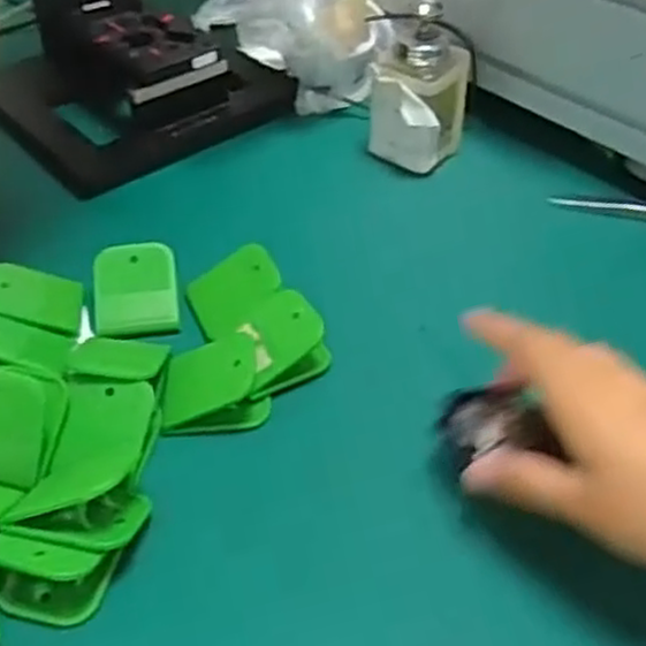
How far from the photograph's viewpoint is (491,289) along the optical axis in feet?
2.23

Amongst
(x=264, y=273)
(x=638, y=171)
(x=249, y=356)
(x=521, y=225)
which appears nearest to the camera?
(x=249, y=356)

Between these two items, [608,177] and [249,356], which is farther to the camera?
[608,177]

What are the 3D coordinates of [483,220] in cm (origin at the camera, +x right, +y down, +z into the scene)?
(12.6, -8.1, 65.9)

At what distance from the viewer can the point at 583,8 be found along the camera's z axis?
541 millimetres

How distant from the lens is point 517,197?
2.121 feet

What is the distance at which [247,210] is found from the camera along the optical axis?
674mm

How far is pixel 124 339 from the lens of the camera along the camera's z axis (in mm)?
485

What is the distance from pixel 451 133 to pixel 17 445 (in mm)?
366

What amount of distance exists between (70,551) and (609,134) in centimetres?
43.3

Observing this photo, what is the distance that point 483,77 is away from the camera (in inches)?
25.20

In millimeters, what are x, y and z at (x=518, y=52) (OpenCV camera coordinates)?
(143, -197, 603)

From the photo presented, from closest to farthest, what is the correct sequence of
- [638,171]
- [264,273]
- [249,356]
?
[249,356], [264,273], [638,171]

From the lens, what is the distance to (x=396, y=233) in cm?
67.7

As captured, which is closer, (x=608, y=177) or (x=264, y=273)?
(x=264, y=273)

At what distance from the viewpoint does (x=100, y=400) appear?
1.404ft

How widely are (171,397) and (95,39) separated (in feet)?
1.01

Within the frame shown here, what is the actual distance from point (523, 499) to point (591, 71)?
32.8cm

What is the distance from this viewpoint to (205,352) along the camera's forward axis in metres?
0.46

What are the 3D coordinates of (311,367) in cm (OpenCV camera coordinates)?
(-0.6, 2.5, 47.4)

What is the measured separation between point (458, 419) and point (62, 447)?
7.58 inches

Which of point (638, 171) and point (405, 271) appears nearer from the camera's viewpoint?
point (638, 171)

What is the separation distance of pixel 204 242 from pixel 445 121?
216 mm
